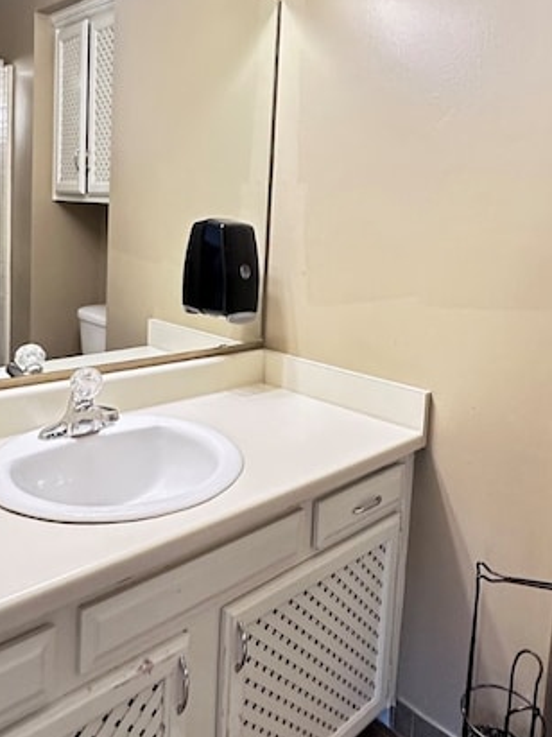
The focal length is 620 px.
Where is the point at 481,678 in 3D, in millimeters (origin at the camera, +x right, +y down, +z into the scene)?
(465, 679, 1467)

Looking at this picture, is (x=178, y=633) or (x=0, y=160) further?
(x=0, y=160)

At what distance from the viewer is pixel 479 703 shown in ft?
4.85

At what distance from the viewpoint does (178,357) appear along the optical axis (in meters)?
1.61

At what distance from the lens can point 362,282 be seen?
151 cm

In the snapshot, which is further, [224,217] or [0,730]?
[224,217]

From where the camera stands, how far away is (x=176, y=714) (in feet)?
3.44

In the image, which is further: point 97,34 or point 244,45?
point 244,45

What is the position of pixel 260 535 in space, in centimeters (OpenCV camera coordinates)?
(-2, 28, 112)

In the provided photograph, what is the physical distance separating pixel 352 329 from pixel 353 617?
25.7 inches

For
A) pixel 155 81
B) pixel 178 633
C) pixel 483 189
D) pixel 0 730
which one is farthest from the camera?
pixel 155 81

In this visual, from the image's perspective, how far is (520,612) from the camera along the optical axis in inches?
54.1

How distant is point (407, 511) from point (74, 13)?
137 cm

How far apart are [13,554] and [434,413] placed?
0.92m

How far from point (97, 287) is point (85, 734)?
35.3 inches

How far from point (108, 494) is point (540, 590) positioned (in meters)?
0.92

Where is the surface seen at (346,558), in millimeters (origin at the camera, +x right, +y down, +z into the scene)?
(151, 379, 1332)

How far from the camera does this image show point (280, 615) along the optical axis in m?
1.21

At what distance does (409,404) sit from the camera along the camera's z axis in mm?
1456

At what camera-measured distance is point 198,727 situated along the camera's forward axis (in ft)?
3.62

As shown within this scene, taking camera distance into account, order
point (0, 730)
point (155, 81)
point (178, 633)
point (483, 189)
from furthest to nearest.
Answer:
point (155, 81), point (483, 189), point (178, 633), point (0, 730)

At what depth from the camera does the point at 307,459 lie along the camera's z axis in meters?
1.25

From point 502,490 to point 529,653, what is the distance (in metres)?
0.35
